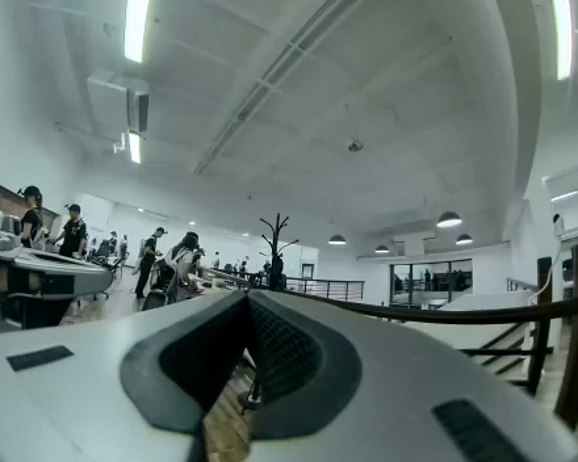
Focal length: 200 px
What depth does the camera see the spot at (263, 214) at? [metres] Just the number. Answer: 5.889
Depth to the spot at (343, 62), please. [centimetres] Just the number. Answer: 196.0
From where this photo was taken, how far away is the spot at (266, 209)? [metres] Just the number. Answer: 5.883
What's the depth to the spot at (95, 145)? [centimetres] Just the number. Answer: 294.0
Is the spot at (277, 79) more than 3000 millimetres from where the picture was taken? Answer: no
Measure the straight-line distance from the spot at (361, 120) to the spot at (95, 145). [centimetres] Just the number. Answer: 583.0
